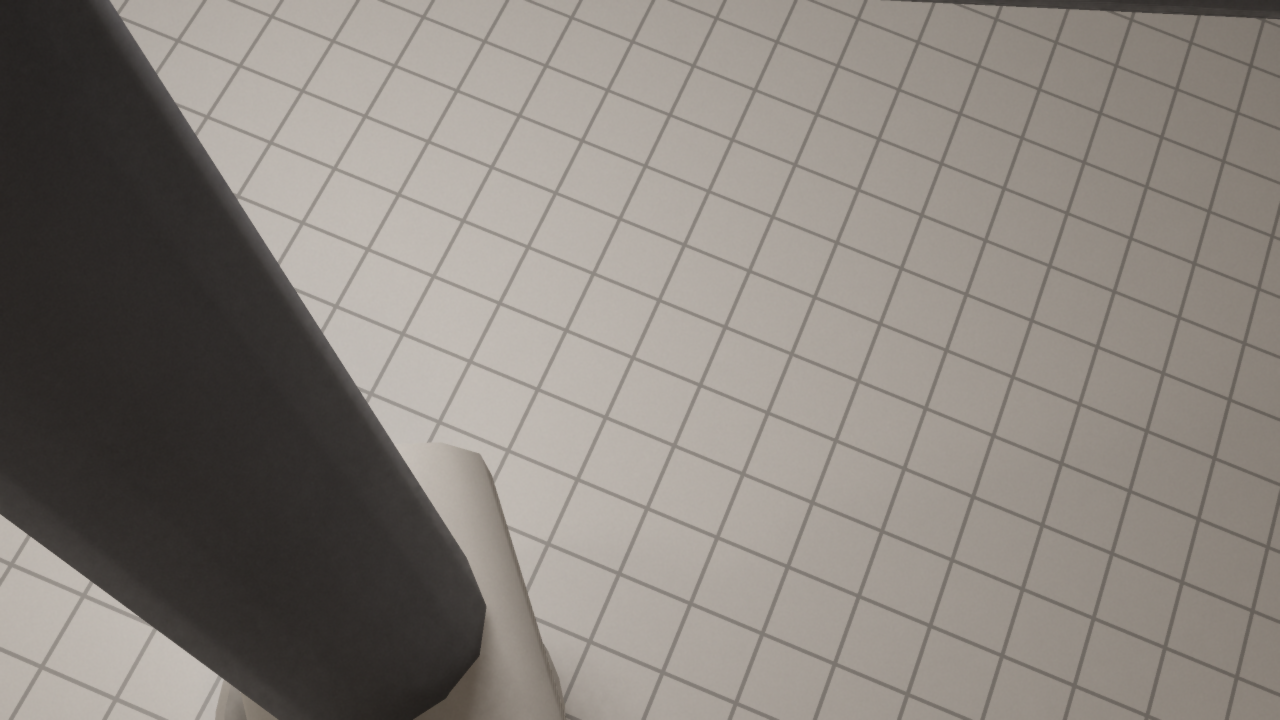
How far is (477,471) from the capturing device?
643mm

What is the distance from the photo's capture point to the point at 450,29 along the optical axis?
91.3cm

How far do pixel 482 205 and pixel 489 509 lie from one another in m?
0.27

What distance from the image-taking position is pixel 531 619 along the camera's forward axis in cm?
62.9

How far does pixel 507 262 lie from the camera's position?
0.85m

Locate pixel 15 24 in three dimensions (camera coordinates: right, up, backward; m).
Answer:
(-0.089, 0.048, -0.256)

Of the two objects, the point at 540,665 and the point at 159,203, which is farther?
the point at 540,665

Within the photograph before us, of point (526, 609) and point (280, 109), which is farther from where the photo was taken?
point (280, 109)

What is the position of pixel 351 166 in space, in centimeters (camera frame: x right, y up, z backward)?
(-14.0, 9.4, -86.9)

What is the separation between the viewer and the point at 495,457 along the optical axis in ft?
2.65

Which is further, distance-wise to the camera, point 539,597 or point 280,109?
point 280,109

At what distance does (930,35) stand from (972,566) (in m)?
0.30

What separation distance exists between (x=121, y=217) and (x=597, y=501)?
51.6 cm

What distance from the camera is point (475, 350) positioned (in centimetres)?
83.1

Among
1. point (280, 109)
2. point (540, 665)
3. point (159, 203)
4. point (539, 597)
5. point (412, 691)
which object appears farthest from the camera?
point (280, 109)

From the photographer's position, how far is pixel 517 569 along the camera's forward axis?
2.107ft

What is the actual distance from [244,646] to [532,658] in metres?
0.17

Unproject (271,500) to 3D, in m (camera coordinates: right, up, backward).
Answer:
(-0.082, -0.031, -0.398)

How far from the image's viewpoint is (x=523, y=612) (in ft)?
2.04

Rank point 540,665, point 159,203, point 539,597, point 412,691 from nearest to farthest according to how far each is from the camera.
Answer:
point 159,203 < point 412,691 < point 540,665 < point 539,597

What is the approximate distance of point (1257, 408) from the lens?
867 mm

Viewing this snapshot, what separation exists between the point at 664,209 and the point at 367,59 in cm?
16.9

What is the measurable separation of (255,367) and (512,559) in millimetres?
281
